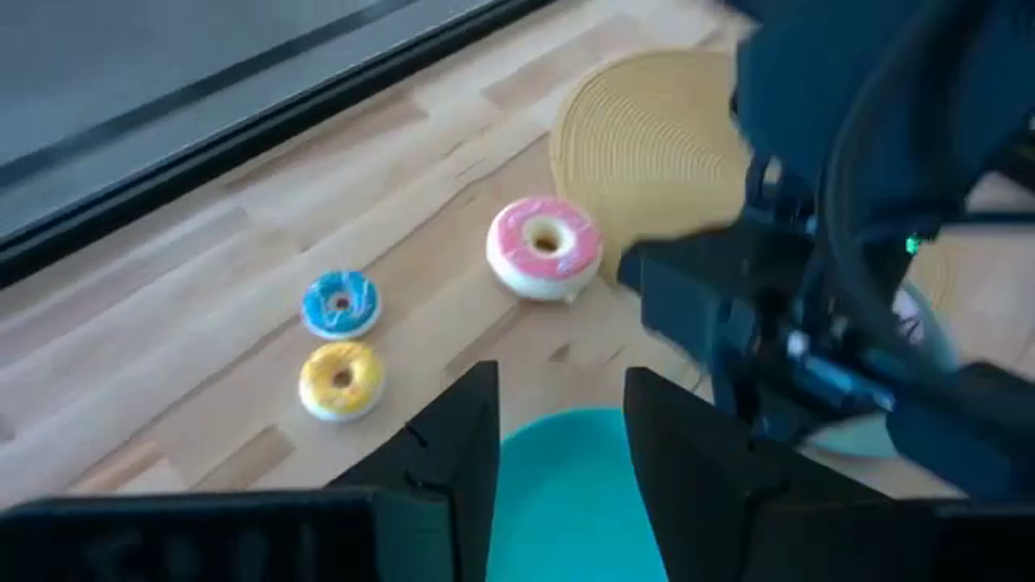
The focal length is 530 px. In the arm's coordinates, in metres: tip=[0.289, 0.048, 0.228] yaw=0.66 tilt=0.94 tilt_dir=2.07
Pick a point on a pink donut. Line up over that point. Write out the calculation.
Pink donut: pixel (545, 249)
Spot straight below the gripper: (452, 550)
Gap right in the picture ≈ 0.054 m
Gap up in the picture ≈ 0.211 m
Picture right, in the arm's axes = (cos(yaw), sin(yaw)) = (cos(0.66), sin(0.66)) = (0.790, 0.613)
Picture up, in the arm's axes = (-sin(yaw), cos(yaw)) = (-0.613, 0.790)
Move = gap right * picture right + gap up * picture up = 0.054 * (0.790, 0.613) + 0.211 * (-0.613, 0.790) = (-0.087, 0.200) m
Target = tip + move = (0.289, 0.048) + (-0.087, 0.200) = (0.202, 0.248) m
Length of the move = sqrt((-0.087)^2 + 0.200^2) = 0.218 m
Lined up before the move (within 0.02 m)? 0.218 >= 0.02, so no
